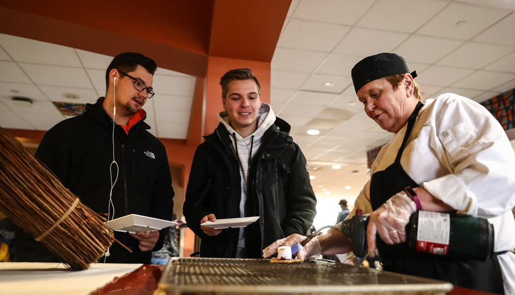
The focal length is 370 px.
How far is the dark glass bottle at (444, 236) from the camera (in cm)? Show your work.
Edge pixels: (406, 231), (494, 241)
Physical span ≈ 20.9 cm
Span in the image = √((494 - 406)² + (241 - 231)²) = 89 px
Depth = focal length · physical span / span in the image = 370 · 20.9 / 89 = 86.9 cm
